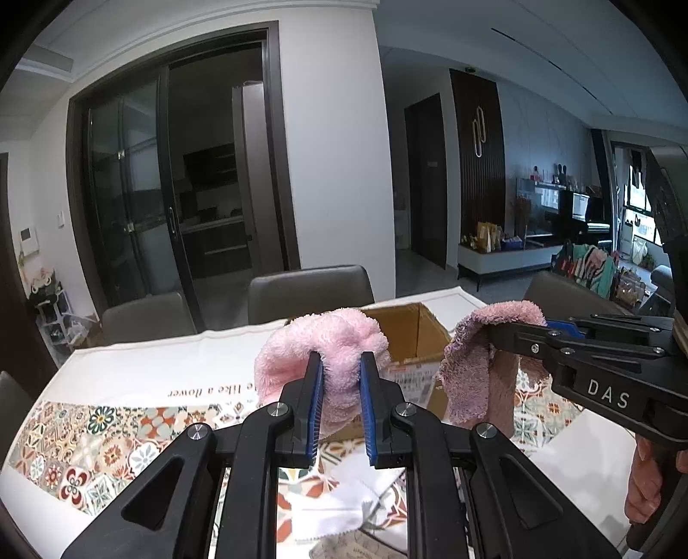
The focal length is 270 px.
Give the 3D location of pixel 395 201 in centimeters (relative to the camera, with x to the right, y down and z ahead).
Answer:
(78.9, -132.7, 362.5)

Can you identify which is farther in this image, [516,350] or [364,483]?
[364,483]

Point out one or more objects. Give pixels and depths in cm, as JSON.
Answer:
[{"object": "light pink cloth", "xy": [320, 344], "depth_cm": 11.4}]

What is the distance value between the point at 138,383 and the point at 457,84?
313.2 cm

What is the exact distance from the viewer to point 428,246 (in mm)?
3268

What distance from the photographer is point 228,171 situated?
2984 millimetres

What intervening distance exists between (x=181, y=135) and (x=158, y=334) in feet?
10.757

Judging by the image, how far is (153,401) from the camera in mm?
426

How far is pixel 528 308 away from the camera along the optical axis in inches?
5.13

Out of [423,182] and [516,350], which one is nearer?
[516,350]

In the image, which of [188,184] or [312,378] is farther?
[188,184]

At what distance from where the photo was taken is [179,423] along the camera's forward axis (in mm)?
383

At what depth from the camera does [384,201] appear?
145.9cm

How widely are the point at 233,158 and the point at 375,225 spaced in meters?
2.505

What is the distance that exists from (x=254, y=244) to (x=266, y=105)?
88.4cm

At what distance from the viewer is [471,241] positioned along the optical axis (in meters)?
2.372

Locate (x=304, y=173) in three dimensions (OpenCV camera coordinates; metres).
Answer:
(-0.197, -0.640, 1.308)

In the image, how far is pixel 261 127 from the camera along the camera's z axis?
1.276 meters
